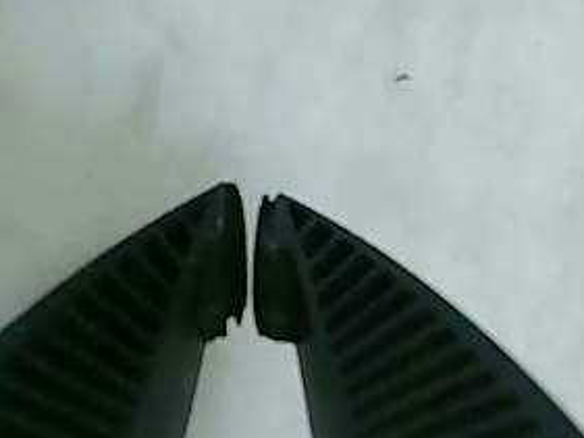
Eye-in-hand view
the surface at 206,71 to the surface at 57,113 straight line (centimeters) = 2.7
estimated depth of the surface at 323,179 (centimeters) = 17.2
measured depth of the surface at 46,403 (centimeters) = 9.9
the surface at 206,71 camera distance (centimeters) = 17.0
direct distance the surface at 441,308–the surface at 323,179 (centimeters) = 6.4
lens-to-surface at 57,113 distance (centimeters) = 16.6
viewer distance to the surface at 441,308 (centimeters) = 11.2
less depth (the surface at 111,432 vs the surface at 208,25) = surface at 111,432
